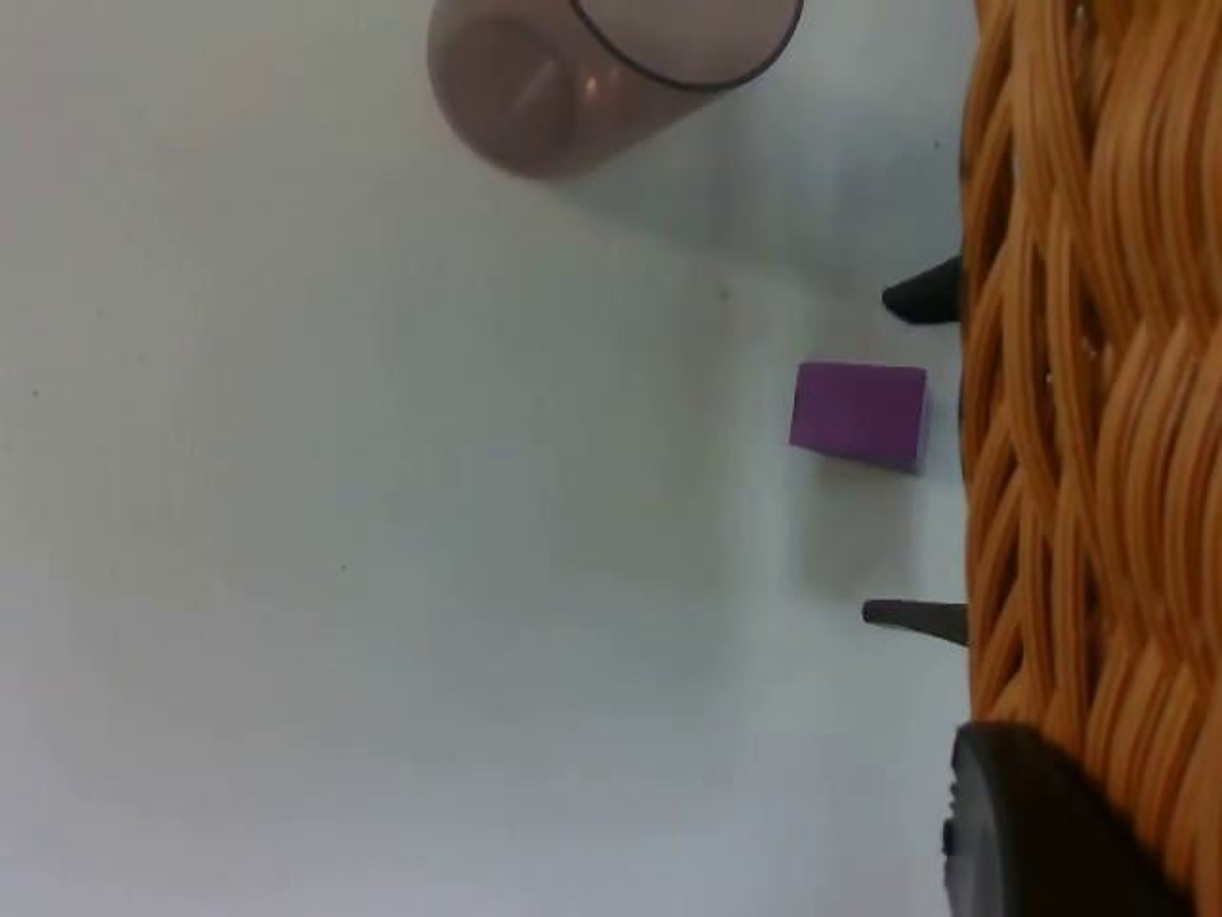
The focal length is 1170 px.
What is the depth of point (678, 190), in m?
0.391
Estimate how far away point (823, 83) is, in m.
0.422
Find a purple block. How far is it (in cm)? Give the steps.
Location: (854, 411)
Edges: (794, 399), (926, 421)
Apparent size = √((926 − 794)² + (421 − 399)²) = 134 px
True size ≈ 4.5 cm
Distance = focal length × true size ÷ apparent size = 1170 × 4.5 ÷ 134 = 39.3 cm
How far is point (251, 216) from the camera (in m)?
0.325
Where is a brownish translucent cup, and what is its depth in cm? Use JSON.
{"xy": [548, 86], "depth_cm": 30.3}
